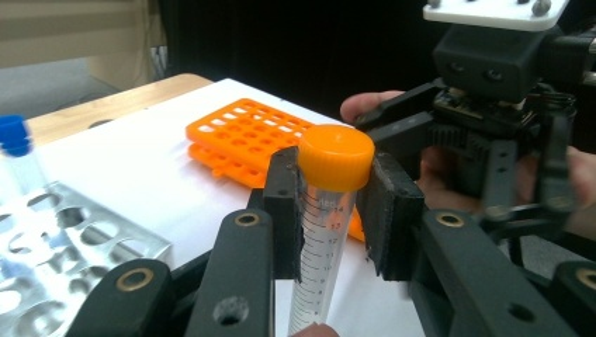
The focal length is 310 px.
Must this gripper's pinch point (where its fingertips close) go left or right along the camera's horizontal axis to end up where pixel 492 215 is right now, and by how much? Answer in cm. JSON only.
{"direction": "right", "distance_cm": 7.1}

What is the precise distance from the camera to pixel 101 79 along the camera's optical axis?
6.299ft

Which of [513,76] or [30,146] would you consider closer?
[513,76]

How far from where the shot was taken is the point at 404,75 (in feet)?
3.29

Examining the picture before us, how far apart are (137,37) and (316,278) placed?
184.0 cm

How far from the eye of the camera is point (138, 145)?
1.234 feet

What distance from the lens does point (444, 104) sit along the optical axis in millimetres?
179

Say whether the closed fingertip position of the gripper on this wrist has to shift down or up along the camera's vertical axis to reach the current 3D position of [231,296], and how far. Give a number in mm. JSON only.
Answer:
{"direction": "down", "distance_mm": 19}

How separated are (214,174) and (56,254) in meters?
0.18

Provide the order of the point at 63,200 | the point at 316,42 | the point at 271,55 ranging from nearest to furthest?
the point at 63,200 → the point at 316,42 → the point at 271,55

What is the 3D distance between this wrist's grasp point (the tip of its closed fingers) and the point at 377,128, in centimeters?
9.3

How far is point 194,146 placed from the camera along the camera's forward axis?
14.07 inches

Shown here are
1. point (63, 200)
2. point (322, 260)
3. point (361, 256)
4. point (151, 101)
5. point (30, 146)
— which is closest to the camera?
point (322, 260)

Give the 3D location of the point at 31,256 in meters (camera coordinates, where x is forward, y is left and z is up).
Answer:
(0.161, 0.141, -0.047)

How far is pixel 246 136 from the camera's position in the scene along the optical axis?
352 millimetres

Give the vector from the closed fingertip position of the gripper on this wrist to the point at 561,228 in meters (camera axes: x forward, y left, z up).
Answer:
(0.013, -0.099, -0.023)

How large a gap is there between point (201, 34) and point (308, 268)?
1445 millimetres

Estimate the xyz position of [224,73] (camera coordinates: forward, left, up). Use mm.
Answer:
(1427, 344, 445)

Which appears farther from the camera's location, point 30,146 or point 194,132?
point 194,132

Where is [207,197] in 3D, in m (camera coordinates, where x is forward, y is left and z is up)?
(0.327, 0.097, -0.031)

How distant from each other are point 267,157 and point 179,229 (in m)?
0.11

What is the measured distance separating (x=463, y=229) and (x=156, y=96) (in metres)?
0.56

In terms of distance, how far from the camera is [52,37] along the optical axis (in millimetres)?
1281

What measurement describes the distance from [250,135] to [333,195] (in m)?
0.27

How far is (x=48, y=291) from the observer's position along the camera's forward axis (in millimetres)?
148

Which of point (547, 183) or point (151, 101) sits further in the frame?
point (151, 101)

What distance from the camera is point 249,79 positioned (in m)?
1.36
